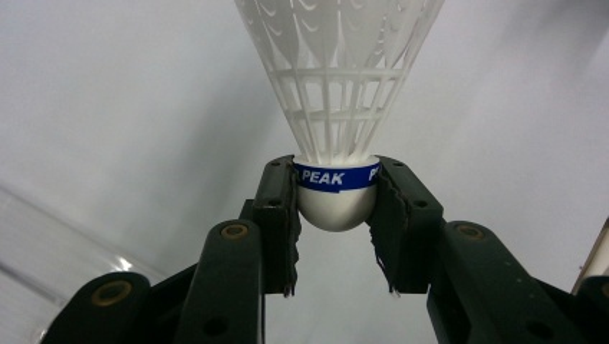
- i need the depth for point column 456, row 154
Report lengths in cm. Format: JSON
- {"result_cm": 22.9}
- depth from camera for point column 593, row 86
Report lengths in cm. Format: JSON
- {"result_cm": 23.2}
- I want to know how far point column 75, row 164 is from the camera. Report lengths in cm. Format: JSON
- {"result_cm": 22.0}
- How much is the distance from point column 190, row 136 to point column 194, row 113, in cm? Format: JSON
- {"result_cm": 1.7}
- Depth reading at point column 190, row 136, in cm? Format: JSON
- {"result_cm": 22.4}
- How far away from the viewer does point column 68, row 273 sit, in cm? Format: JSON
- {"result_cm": 21.8}
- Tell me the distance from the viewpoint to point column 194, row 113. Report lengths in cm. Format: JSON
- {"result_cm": 22.5}
